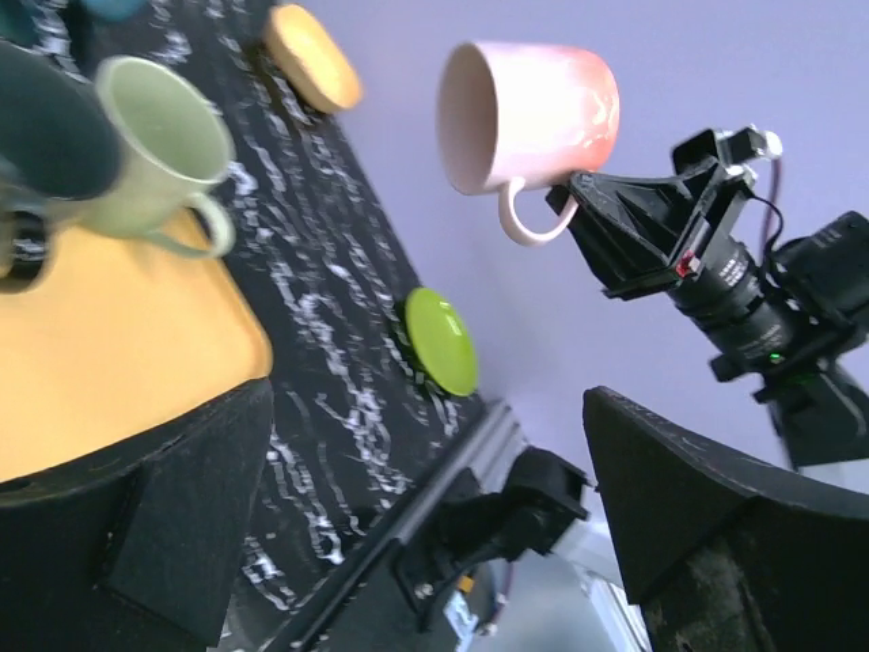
1. Sliding the dark grey mug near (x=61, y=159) straight sideways out of the frame, which way is the shorter trip, left or right?
(1) right
(2) left
2
2. For someone behind the camera facing the same way, is the dark grey mug on their left-hand side?
(1) yes
(2) no
1
